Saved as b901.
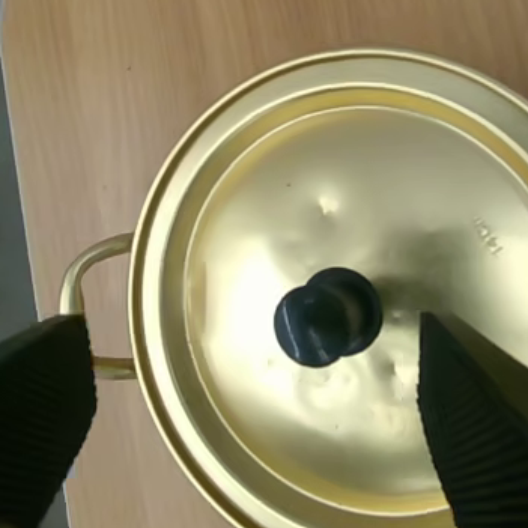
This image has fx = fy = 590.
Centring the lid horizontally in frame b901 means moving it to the left.
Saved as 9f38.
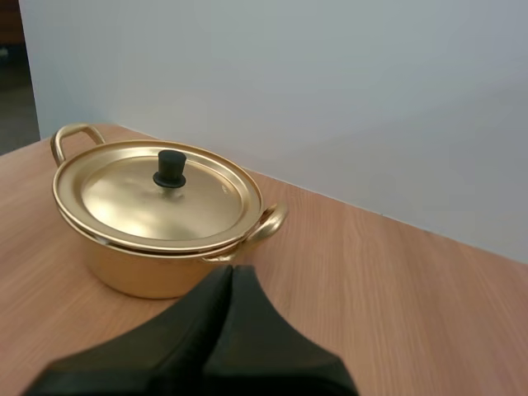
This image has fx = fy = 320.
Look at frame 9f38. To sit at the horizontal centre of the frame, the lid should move right.
